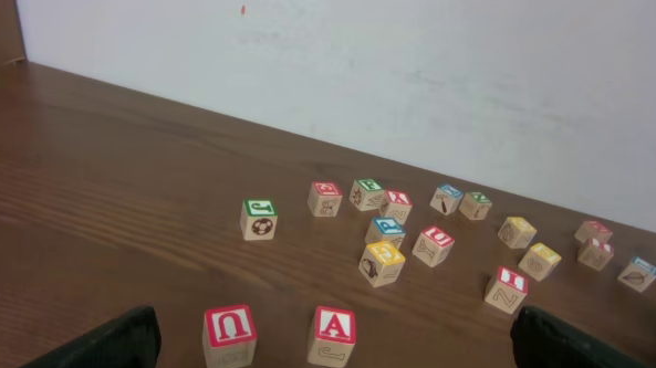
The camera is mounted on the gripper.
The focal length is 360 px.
Should the hand be moved left or right to match up with the block at (228,325)? Reply in plain English. Answer: Going by the photo, left.
Distance the end effector must still advance to draw even with the block at (228,325)? In centimeters, please. Reply in plain English. Answer: The block at (228,325) is 10.9 cm ahead.
What's the sideways correction so the jaws line up with the blue-lettered cube at (386,230)? In centimeters, please. Reply in plain English. Answer: From here, 5.7 cm right.
